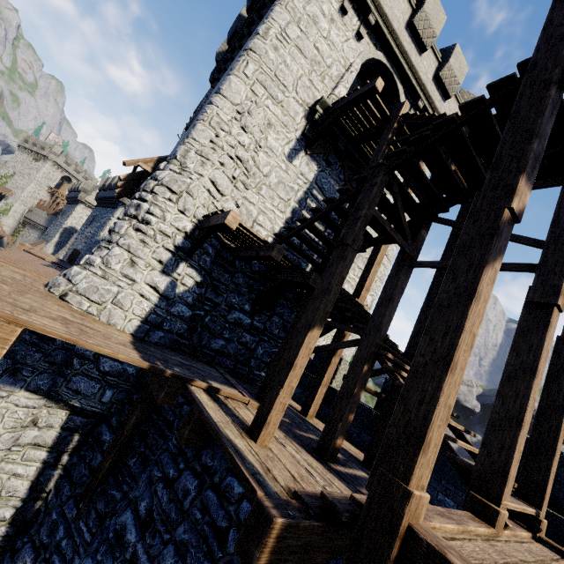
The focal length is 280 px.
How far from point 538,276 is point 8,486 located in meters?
9.91

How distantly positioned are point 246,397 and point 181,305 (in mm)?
3111

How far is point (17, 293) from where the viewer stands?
207 inches

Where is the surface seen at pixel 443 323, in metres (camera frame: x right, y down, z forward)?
(1.44, 0.37, 2.51)

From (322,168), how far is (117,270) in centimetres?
764

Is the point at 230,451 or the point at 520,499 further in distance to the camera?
the point at 520,499

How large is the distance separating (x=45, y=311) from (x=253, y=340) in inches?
215

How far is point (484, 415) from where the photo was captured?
2840 inches

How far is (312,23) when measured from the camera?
969cm

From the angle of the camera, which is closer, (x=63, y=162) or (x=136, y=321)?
(x=136, y=321)

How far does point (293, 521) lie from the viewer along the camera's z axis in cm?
263

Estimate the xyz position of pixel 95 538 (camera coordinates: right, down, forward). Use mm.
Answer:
(-3219, 4422, 4871)

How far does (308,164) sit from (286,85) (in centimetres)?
256

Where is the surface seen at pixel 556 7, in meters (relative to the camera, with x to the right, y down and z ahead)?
(3.29, -3.29, 3.38)

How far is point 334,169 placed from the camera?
10758 millimetres

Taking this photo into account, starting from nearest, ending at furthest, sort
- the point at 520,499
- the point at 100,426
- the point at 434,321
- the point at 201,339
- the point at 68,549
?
the point at 434,321
the point at 520,499
the point at 68,549
the point at 100,426
the point at 201,339

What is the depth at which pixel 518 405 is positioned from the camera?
3.46m

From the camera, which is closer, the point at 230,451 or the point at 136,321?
the point at 230,451

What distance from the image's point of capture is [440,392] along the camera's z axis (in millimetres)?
2262

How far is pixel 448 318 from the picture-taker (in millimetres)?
2500

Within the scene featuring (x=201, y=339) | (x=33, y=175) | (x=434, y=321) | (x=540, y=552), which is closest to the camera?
(x=434, y=321)

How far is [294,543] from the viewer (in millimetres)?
2650

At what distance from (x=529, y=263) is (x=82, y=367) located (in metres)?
8.51
